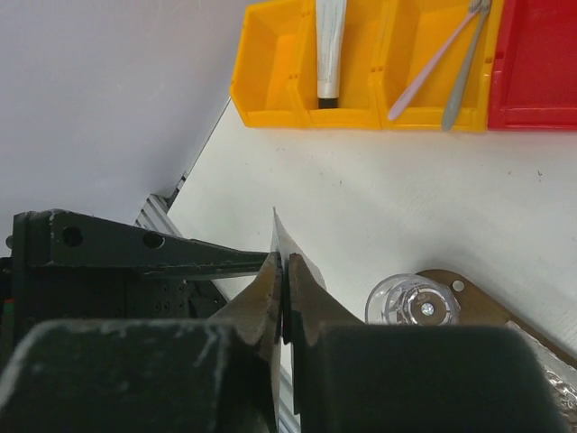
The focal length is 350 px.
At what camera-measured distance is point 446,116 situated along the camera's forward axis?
38.3cm

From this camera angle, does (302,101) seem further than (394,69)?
Yes

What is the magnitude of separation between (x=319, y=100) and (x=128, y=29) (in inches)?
12.65

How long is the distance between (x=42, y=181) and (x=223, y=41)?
1.334 feet

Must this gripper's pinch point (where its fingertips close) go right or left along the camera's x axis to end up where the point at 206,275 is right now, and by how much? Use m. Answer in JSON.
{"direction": "left", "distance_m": 0.041}

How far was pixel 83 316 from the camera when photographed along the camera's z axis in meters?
0.144

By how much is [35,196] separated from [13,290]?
59.2cm

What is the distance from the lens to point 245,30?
53.8 cm

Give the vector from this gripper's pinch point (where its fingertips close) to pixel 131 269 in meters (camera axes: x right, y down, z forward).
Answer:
(-0.069, 0.005, 0.005)

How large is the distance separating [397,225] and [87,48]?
0.521m

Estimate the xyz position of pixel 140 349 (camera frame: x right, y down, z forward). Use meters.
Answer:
(-0.014, 0.012, 0.033)

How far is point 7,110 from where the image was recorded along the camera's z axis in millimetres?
502

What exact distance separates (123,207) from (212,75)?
0.328 meters

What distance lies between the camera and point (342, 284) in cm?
48.9

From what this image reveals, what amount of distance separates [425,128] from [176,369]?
17.41 inches

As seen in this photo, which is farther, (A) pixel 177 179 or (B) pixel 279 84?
(A) pixel 177 179

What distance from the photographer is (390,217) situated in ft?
1.511

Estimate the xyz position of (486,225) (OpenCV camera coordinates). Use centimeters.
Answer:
(22.4, 0.7, 39.8)

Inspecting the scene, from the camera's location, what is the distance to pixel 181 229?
692 millimetres

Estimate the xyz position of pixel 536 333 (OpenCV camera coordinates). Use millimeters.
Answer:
(245, 113, 343)

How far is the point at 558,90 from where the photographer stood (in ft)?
1.204

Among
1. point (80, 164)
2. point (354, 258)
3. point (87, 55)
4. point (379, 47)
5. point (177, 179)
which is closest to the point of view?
point (379, 47)

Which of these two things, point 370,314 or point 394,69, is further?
point 394,69

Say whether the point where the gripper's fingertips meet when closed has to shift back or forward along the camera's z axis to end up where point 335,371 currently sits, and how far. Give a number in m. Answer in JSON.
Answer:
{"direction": "back", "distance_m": 0.117}

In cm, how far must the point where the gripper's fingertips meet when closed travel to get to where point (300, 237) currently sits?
38.6

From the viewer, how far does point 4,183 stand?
55.7cm

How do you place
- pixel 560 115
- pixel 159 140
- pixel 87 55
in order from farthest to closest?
1. pixel 159 140
2. pixel 87 55
3. pixel 560 115
